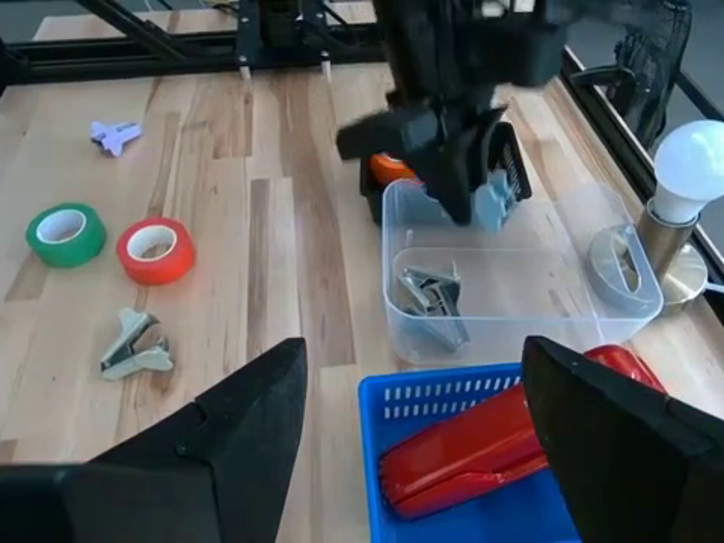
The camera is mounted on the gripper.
Distance from the claw tips to the tub @ (518, 278) is estimated at 363 millimetres.
The fingertips would come level with the silver stapler remover @ (430, 291) after a forward move of 284 millimetres.
In this image, the silver stapler remover @ (430, 291) sits on the gripper's right.
